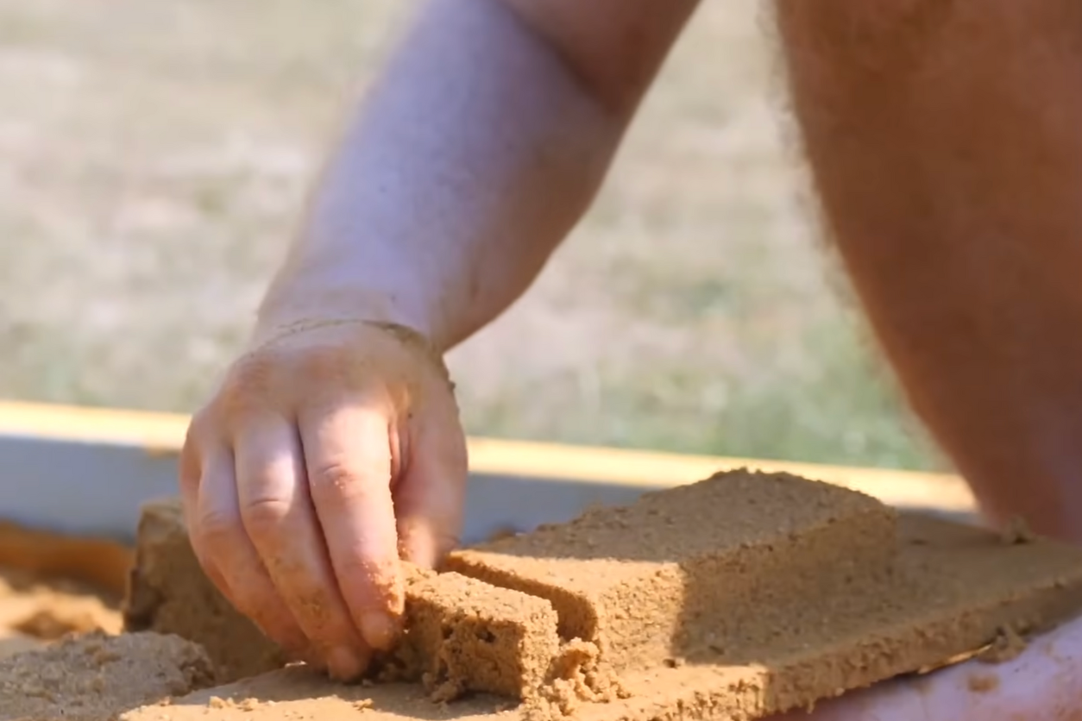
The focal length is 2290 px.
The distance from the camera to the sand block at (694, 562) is 1.003 meters.
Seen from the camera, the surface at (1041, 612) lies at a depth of 1.066 meters.
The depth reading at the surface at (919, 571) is 1.084 meters.
